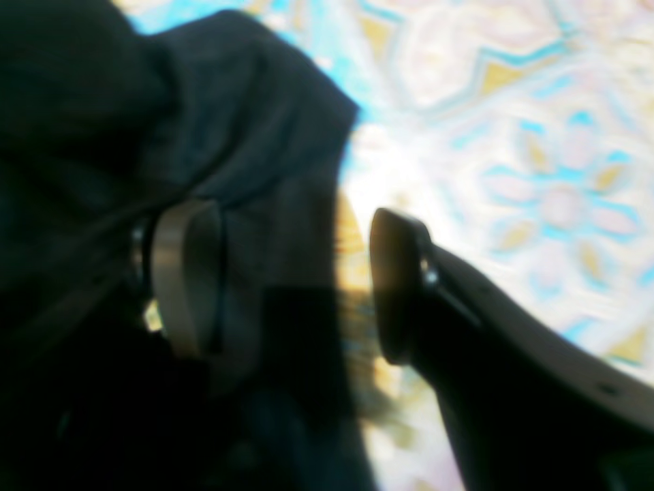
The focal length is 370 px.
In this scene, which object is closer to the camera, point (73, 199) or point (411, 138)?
point (73, 199)

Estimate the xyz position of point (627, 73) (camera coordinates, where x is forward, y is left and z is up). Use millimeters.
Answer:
(154, -114, 65)

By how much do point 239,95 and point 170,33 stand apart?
3.0 cm

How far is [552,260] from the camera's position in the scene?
137 millimetres

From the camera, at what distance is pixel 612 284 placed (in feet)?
0.463

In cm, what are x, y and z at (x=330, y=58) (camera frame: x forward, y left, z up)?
(12.8, -0.1, 6.4)

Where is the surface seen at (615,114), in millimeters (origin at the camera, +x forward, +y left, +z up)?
(151, -107, 49)

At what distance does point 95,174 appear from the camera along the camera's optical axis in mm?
102

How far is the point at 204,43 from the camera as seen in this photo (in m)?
0.112

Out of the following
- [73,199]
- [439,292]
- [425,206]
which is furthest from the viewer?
[425,206]

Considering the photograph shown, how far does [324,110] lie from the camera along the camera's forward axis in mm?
116

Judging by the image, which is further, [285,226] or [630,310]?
[630,310]

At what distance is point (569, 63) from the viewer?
0.149m

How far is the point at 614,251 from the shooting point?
0.469 feet

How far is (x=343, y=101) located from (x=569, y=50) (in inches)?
3.65

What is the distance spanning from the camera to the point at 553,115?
0.474 ft

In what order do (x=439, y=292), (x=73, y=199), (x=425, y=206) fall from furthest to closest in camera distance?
(x=425, y=206)
(x=73, y=199)
(x=439, y=292)

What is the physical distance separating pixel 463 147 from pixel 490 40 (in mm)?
44

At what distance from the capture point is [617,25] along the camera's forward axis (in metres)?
0.157

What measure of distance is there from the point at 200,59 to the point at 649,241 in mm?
168

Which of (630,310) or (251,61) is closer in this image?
(251,61)

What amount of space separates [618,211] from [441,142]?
7.0 cm

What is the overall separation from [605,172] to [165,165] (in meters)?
0.153
